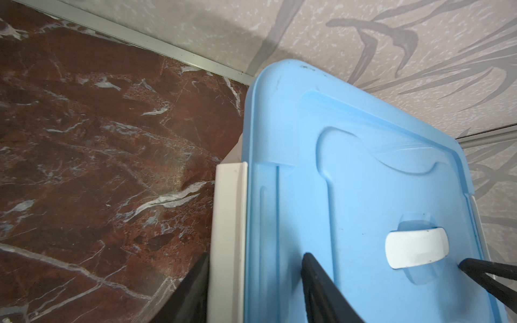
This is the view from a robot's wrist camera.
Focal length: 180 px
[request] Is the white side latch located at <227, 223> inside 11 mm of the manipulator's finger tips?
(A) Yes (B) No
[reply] B
